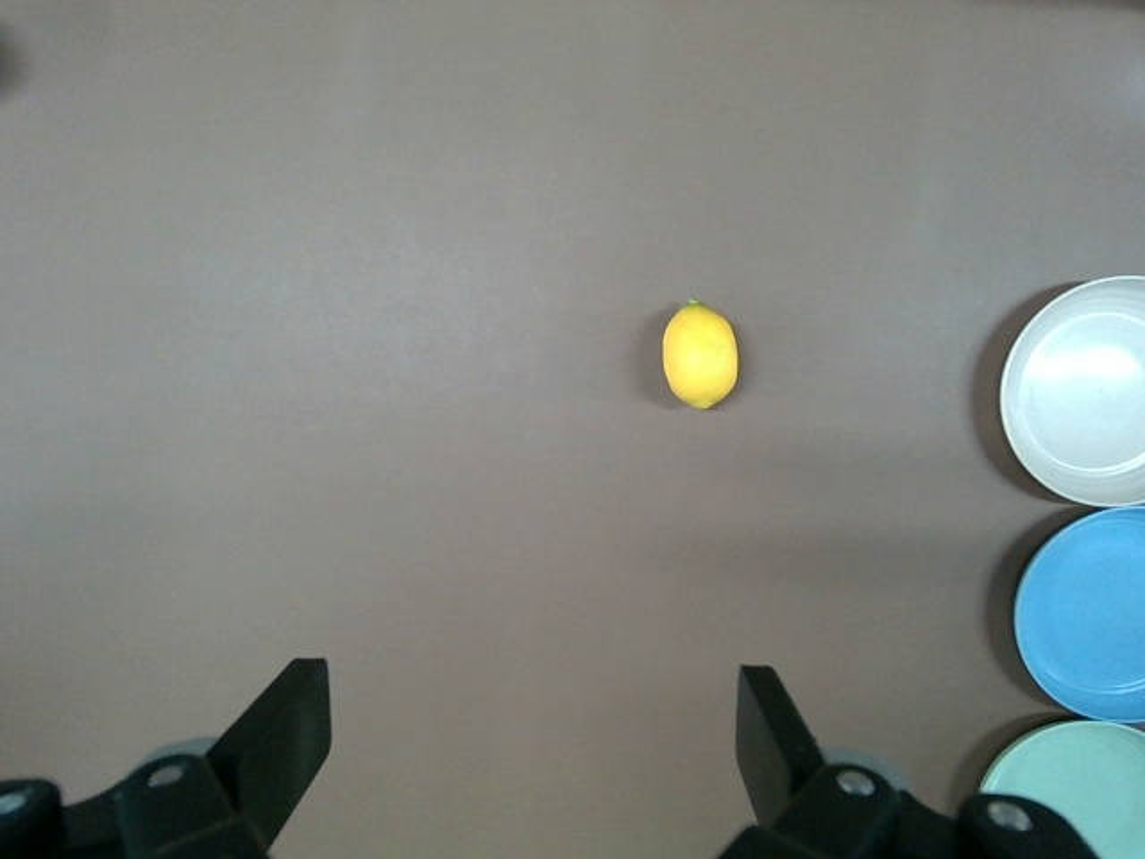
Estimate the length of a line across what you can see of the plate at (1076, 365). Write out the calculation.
Real span ≈ 18.2 cm
Edge pixels: (1072, 289), (1072, 498)
Apparent span = 498 - 289 = 209 px
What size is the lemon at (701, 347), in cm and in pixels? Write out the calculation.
Real span ≈ 8.9 cm
Edge pixels: (701, 303), (701, 408)
Apparent span = 408 - 303 = 105 px
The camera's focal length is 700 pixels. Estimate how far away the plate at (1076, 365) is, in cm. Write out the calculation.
Distance from the camera = focal length * real span / apparent span = 700 * 18.2 / 209 = 61.0 cm
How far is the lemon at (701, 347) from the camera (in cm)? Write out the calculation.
Distance from the camera = focal length * real span / apparent span = 700 * 8.9 / 105 = 59.3 cm
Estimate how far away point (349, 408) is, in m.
0.647
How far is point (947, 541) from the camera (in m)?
0.631
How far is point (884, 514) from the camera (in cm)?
63.2
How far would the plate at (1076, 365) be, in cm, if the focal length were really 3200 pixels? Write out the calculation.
Distance from the camera = focal length * real span / apparent span = 3200 * 18.2 / 209 = 278.7 cm
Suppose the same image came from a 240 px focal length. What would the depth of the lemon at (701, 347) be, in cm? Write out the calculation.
Distance from the camera = focal length * real span / apparent span = 240 * 8.9 / 105 = 20.3 cm
